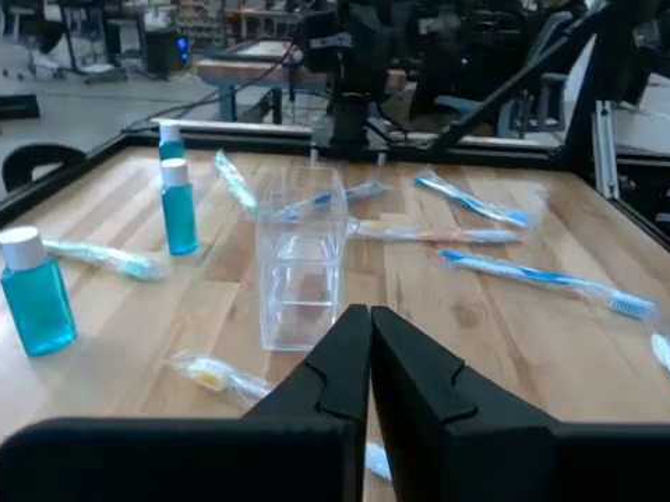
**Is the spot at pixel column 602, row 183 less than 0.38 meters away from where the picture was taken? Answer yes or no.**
no

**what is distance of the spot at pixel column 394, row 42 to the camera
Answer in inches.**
roughly 19.9 inches

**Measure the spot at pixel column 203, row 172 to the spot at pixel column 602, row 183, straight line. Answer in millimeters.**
roughly 576 millimeters

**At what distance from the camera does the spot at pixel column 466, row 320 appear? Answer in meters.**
roughly 0.376 meters

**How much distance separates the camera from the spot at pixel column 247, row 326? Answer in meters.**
roughly 0.356 meters

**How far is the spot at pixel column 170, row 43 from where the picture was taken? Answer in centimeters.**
roughly 488.2 centimeters

